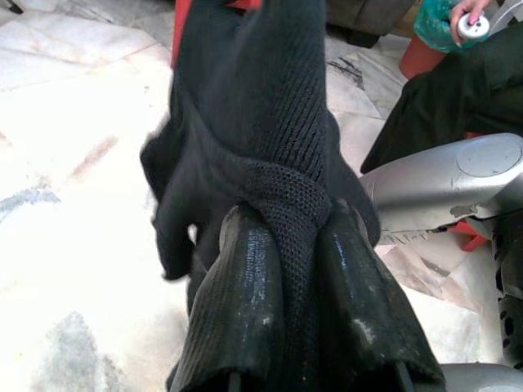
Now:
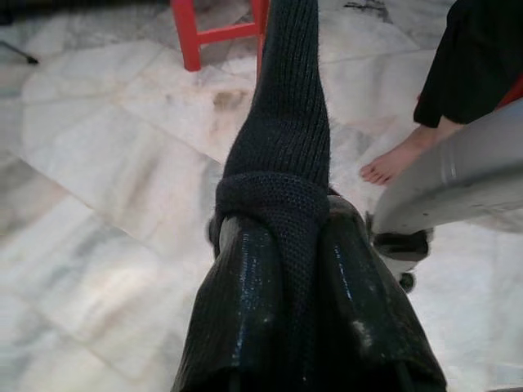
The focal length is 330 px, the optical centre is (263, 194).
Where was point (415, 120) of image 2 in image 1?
[361, 172]
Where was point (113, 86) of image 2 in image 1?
[94, 60]
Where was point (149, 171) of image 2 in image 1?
[104, 148]
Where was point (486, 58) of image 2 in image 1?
[424, 130]
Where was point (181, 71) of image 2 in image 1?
[165, 69]
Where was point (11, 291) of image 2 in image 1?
out of view
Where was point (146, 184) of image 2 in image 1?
[98, 159]
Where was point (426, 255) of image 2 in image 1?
hidden
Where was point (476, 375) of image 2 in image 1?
out of view
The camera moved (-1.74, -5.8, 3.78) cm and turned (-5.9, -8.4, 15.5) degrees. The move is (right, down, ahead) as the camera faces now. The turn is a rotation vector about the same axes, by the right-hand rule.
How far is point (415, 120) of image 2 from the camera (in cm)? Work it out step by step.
In image 1: (361, 172)
Lens distortion: small
With the camera's turn undone = (361, 172) rotated by (5.9, 8.4, -15.5) degrees = (403, 101)
Shift in y = 101 - 120 = -19 px
Pixels from centre = 101 - 194 = -93 px
Depth = (focal length × move down - pixels from centre × move ahead) / shift = (330 × (-5.8) - (-93) × 3.78) / (-19) = (-1914 - (-351.54)) / (-19) = -1562.46 / (-19) = 82.2 cm
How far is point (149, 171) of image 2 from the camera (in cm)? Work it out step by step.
In image 1: (104, 148)
Lens distortion: small
With the camera's turn undone = (104, 148) rotated by (5.9, 8.4, -15.5) degrees = (148, 153)
Shift in y = 153 - 171 = -18 px
Pixels from centre = 153 - 194 = -41 px
Depth = (focal length × move down - pixels from centre × move ahead) / shift = (330 × (-5.8) - (-41) × 3.78) / (-18) = (-1914 - (-154.98)) / (-18) = -1759.02 / (-18) = 97.7 cm
